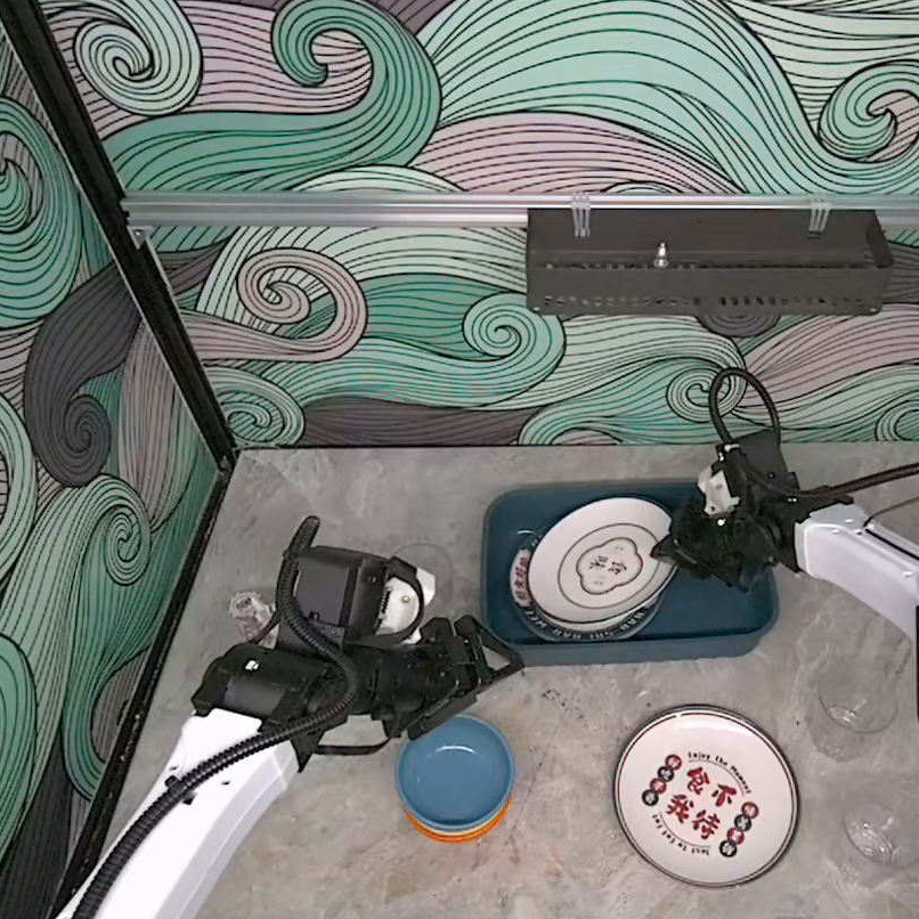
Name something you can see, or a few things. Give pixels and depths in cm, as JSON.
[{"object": "clear plastic cup", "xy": [879, 832], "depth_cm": 87.3}, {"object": "orange shallow bowl", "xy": [452, 837], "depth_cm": 82.6}]
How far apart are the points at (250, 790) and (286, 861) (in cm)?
42.1
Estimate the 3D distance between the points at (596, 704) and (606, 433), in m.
0.471
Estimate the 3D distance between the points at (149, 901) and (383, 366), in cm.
87.2
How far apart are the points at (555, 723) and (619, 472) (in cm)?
41.8
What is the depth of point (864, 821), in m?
0.874
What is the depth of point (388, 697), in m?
0.646
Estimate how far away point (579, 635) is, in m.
1.006
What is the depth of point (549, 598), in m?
0.996
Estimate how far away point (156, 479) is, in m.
1.101
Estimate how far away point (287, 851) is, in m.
0.860
